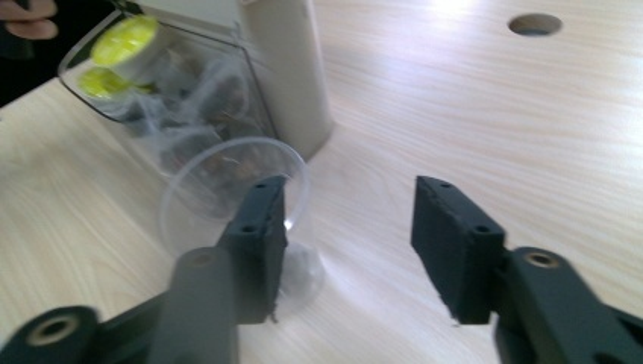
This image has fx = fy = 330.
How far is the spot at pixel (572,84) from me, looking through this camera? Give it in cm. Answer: It's 28.0 centimetres away.
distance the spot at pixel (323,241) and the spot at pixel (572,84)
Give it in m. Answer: I get 0.252 metres.
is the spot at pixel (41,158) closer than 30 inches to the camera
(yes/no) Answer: Yes.
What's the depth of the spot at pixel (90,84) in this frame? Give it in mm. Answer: Looks like 243 millimetres.
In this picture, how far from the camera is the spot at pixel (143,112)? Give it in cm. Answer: The spot at pixel (143,112) sits about 21.4 centimetres away.
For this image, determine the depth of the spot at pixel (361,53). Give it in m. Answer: The spot at pixel (361,53) sits about 0.371 metres away.
